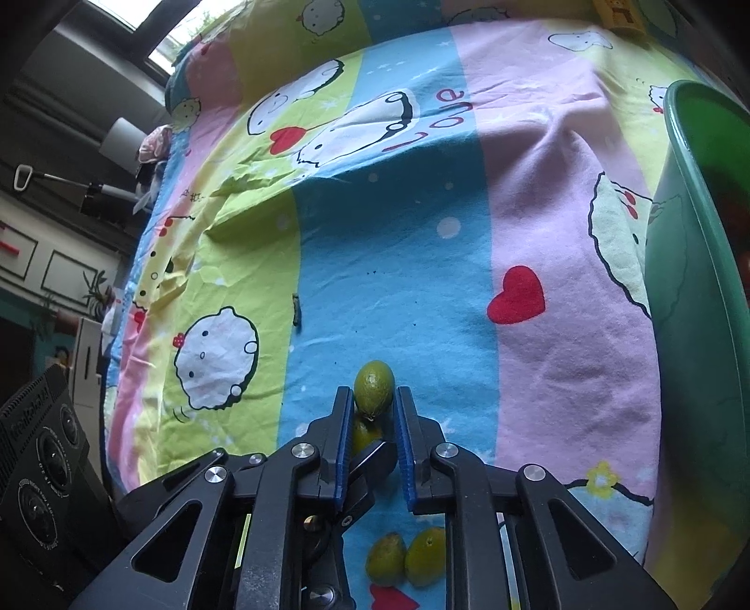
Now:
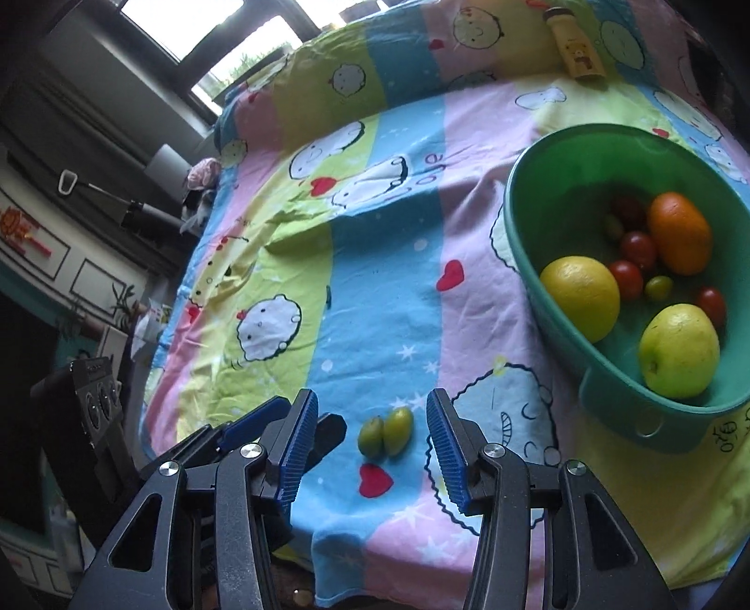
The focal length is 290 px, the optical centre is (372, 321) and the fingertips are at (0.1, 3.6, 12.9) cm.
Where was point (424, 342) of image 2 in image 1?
[467, 414]
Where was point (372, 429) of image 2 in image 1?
[387, 560]
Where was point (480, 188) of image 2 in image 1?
[554, 141]
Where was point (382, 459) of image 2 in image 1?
[402, 582]
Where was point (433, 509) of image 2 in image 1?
out of view
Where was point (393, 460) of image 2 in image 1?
[419, 588]
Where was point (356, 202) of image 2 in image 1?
[334, 157]
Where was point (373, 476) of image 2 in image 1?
[391, 599]
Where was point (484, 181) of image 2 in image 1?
[559, 130]
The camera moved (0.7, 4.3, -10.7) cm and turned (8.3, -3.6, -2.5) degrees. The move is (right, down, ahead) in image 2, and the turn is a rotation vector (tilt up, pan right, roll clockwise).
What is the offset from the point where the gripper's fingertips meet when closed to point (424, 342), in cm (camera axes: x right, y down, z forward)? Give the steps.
Same point in image 1: (467, 414)
Lens distortion: small
With the camera's turn undone = (467, 414) rotated by (-8.3, 3.6, 2.5) degrees = (489, 471)
Parallax in y = 471 − 342 = 129 px
Pixels from centre = 471 − 321 = 150 px
Depth = (focal length × move down − pixels from centre × move ahead) ÷ parallax = (290 × 4.3 − 150 × (-10.7)) ÷ 129 = (1247 − (-1605)) ÷ 129 = 2852 ÷ 129 = 22.1 cm
Right of the camera = (x − centre x) × depth ÷ focal length = (424 − 372) × 22.1 ÷ 290 = 4.0 cm
Down from the camera = (y − centre y) × depth ÷ focal length = (342 − 321) × 22.1 ÷ 290 = 1.6 cm
Offset = (right, down, depth) − fingertips = (4.0, 1.6, 22.1) − (0.1, 3.6, 12.9) = (3.9, -2.0, 9.2) cm
Between the fingers? no
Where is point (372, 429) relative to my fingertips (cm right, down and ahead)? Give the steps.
Same point in image 1: (387, 560)
Lens distortion: too large to triangulate
Depth by eye ≈ 18.5 cm
Right of the camera ≈ 0.0 cm
Down from the camera ≈ 7.3 cm
Offset = (right, down, depth) − fingertips = (0.0, 7.3, 18.5) − (0.1, 3.6, 12.9) = (-0.1, 3.7, 5.6) cm
Between the fingers? no
